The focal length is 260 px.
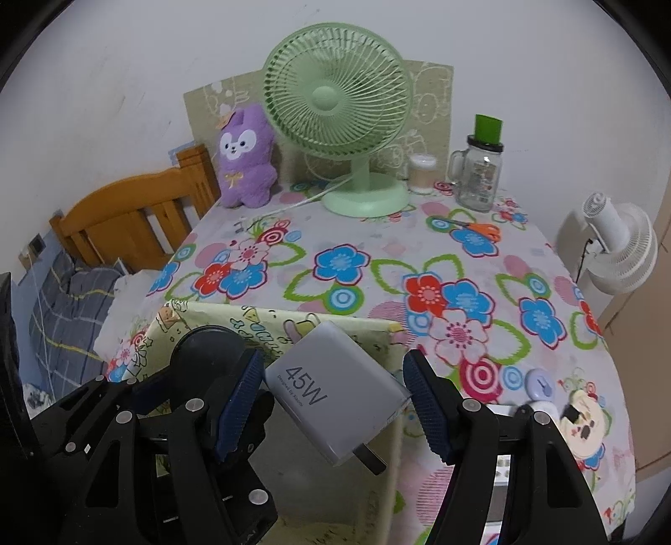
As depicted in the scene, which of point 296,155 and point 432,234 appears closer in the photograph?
point 432,234

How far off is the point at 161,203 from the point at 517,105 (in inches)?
37.12

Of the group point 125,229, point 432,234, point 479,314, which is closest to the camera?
point 479,314

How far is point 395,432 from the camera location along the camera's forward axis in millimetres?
114

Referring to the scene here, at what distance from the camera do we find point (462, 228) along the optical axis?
0.397m

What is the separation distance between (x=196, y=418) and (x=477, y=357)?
260 millimetres

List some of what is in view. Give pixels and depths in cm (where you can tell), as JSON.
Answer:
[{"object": "wooden headboard", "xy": [125, 209], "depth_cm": 58.2}, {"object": "purple plush toy", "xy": [245, 159], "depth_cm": 44.0}, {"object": "flowered tablecloth", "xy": [377, 268], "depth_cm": 34.2}, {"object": "green lid", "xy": [488, 130], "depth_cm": 32.4}, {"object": "cotton swab tub", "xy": [421, 172], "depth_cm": 45.7}, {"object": "white fan", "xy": [620, 251]}]

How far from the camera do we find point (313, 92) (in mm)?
259

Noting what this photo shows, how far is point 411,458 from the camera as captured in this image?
0.176 metres

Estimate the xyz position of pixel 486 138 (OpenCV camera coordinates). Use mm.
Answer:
(267, -259, 336)

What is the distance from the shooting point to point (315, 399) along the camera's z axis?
0.102 meters

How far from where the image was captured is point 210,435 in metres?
0.063

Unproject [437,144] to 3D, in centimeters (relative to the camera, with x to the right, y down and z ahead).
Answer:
(23.1, -31.7, 47.5)

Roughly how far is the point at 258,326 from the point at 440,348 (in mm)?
183

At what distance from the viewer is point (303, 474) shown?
17.0 centimetres

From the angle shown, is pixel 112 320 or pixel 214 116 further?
pixel 214 116

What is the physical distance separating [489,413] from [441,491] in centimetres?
15.7

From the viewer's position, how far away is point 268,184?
0.484 metres
